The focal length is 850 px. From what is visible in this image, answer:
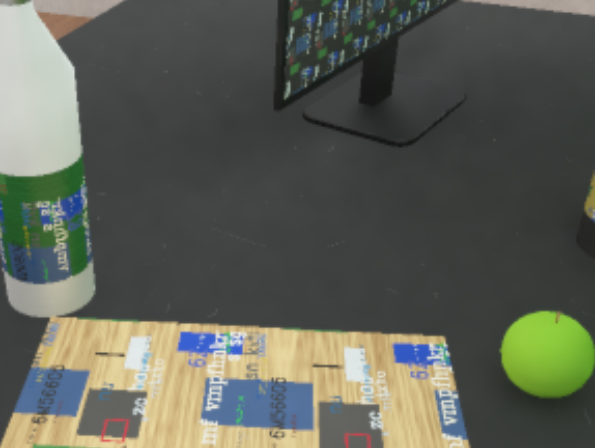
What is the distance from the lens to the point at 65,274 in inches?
31.25

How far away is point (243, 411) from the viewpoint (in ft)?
2.344

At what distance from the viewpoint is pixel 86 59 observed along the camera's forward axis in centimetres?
140.2

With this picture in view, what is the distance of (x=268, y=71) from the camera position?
4.536ft

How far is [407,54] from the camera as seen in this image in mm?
1467

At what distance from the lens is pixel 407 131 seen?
3.889 feet

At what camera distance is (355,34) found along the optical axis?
1103 millimetres

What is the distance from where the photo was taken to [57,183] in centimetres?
74.5
